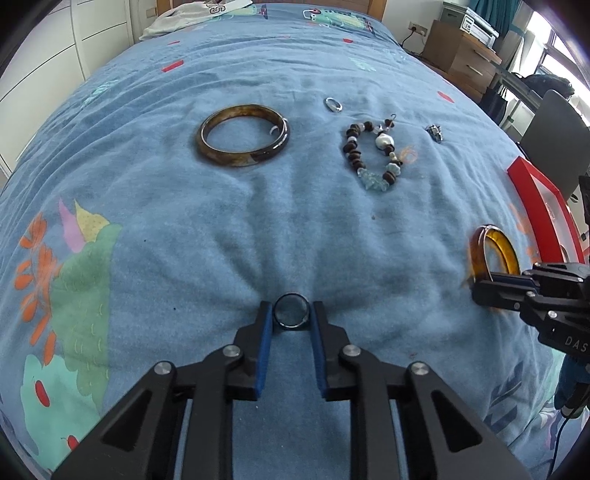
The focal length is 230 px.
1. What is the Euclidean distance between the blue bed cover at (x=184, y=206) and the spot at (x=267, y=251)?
about 0.06 m
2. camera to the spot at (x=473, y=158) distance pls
about 0.20 m
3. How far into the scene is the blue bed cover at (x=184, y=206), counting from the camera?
about 0.13 m
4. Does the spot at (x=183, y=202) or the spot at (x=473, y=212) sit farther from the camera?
the spot at (x=473, y=212)
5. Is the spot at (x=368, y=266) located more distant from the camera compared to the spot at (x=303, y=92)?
no
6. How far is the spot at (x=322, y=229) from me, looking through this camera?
about 0.14 m
